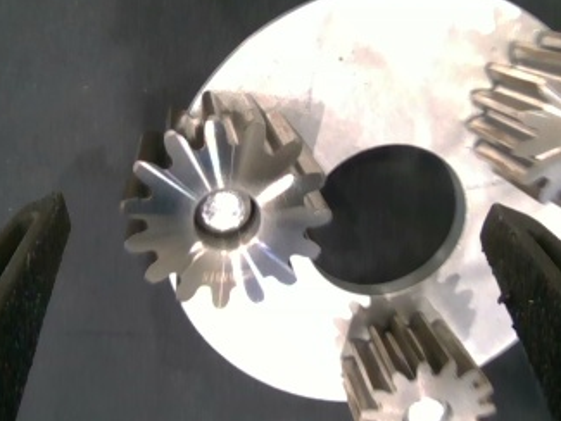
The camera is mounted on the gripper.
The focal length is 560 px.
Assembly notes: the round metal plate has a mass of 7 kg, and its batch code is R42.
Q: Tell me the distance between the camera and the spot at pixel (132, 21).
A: About 15.4 cm
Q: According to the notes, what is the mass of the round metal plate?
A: The round metal plate has a mass of 7 kg.
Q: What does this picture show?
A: A gripper's dark fingers are at the sides of a view looking down on a round metal plate with a large hole in its middle and metal gears mounted around it, on a dark surface.
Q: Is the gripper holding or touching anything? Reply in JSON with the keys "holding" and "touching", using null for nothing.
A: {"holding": null, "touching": null}
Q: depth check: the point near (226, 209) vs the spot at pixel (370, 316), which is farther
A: The spot at pixel (370, 316)
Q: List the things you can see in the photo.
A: Metal gears, a round metal plate with a hole, a dark surface and two dark gripper fingers are in view.
